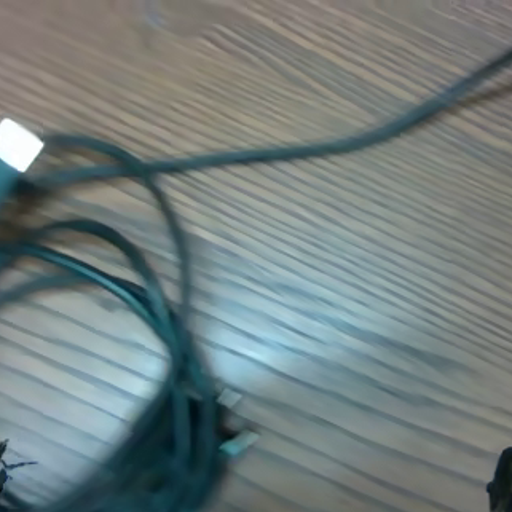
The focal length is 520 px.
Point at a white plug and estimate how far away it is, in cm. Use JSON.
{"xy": [11, 145], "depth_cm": 21.8}
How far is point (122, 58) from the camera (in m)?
0.227
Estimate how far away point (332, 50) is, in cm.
22.5
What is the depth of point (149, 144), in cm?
21.7
